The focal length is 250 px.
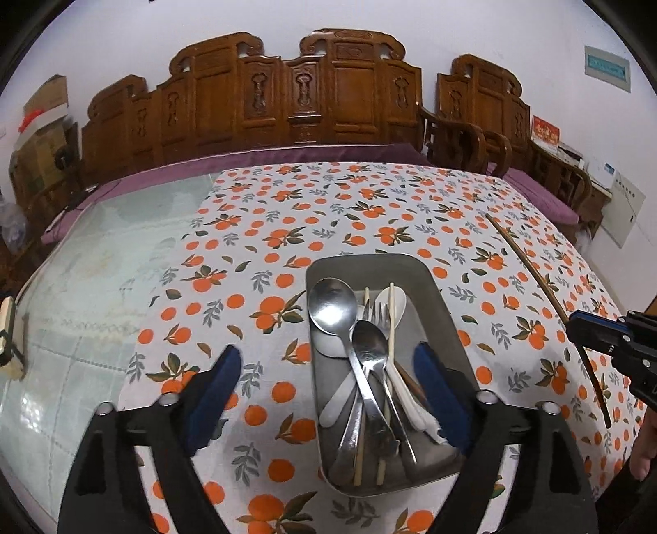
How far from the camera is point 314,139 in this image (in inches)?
42.76

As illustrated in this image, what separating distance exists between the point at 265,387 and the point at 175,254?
0.26 metres

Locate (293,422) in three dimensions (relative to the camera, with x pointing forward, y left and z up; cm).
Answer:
(18.5, 2.8, -11.9)

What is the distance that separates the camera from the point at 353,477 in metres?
0.15

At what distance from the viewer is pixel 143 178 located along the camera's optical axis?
947 mm

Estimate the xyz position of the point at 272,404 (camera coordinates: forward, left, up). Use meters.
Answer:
(0.195, 0.048, -0.108)

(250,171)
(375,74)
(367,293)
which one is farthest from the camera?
(375,74)

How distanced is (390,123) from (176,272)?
118.9cm

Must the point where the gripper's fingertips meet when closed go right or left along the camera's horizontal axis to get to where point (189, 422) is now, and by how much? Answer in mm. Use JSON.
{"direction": "left", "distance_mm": 43}

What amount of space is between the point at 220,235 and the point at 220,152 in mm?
987

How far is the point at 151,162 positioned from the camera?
3.425 feet

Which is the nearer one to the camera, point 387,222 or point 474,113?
point 387,222

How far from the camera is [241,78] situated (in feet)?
2.93

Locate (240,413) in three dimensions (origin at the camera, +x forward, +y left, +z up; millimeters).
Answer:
(187, 76, -116)

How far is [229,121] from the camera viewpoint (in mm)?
1004

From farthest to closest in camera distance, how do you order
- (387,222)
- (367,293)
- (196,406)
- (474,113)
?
1. (474,113)
2. (387,222)
3. (367,293)
4. (196,406)

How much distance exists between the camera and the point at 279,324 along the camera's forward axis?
25.6 cm

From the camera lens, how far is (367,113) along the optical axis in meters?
1.03

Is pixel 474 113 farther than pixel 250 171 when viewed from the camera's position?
Yes

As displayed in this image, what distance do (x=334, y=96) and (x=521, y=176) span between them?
3.527ft

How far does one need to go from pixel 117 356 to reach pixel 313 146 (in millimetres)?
1104

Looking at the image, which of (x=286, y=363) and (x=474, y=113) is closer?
(x=286, y=363)

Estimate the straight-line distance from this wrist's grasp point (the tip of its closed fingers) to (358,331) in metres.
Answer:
0.08

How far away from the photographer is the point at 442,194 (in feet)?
1.60

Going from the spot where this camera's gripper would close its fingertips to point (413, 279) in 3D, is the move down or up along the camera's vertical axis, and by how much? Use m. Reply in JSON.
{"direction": "up", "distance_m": 0.035}

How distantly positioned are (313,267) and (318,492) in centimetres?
20.0

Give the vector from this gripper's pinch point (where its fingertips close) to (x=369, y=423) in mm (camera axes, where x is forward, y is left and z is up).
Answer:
(48, -34, -81)
